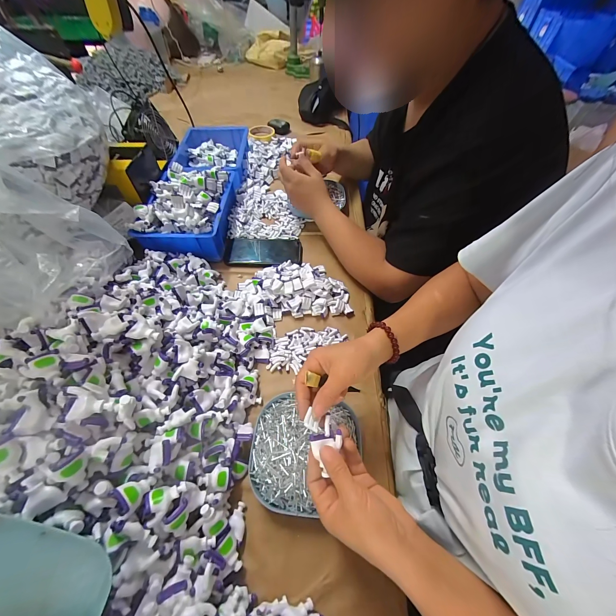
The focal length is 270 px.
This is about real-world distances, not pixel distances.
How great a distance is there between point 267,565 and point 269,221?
24.89 inches

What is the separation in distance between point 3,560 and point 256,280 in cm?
43.6

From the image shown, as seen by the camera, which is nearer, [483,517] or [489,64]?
[483,517]

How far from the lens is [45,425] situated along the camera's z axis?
26.7cm

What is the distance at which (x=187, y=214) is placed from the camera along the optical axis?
21.43 inches

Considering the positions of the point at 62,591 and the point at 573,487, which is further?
the point at 62,591

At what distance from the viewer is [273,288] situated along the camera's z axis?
1.633 feet

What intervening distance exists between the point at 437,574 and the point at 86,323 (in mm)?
457

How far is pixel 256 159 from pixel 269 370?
65.0cm

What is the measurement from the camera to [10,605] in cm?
21.6

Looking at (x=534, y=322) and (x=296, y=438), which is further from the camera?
(x=296, y=438)

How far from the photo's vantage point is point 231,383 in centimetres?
39.9

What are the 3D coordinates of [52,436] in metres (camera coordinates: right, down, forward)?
(-0.257, 0.129, 0.265)

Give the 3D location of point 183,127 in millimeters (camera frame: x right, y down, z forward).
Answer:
(-521, -757, 1117)

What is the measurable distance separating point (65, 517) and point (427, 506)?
14.79 inches

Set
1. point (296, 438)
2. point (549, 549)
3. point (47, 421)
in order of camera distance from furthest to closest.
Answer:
point (296, 438), point (47, 421), point (549, 549)

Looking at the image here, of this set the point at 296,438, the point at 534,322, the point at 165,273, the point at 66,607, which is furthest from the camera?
the point at 165,273

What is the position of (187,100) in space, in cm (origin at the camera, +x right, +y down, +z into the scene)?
(-55.6, -95.0, 122.4)

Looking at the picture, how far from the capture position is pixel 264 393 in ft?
1.381

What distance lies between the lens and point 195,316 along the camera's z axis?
474mm

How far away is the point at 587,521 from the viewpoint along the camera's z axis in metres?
0.146

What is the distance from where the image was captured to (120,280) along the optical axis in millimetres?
486

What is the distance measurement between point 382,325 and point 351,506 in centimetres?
18.8
